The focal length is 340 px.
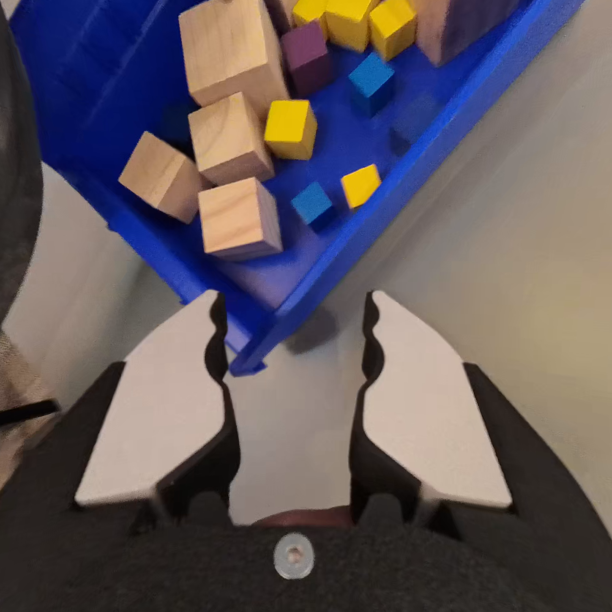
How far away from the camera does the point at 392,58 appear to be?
228mm

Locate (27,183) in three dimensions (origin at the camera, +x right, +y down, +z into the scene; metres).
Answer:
(-0.145, -0.063, 0.177)

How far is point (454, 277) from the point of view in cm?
21.4

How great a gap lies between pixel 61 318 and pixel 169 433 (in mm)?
289

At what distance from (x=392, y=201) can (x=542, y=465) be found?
118 millimetres

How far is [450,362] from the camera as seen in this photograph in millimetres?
91

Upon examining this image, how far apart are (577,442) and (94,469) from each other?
0.775 feet

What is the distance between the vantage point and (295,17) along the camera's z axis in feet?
0.75

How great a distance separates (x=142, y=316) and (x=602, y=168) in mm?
318

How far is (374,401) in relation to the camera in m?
0.08

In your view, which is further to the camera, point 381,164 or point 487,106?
point 381,164

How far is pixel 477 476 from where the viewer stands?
0.209 feet

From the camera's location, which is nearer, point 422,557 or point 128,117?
point 422,557

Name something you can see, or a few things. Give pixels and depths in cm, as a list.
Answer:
- blue box (90,46): 20.5 cm

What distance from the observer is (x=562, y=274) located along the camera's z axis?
0.653 feet

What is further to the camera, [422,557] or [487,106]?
[487,106]

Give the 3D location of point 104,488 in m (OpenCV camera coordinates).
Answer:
(-0.036, 0.033, 0.059)

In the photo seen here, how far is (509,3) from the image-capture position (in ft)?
0.66
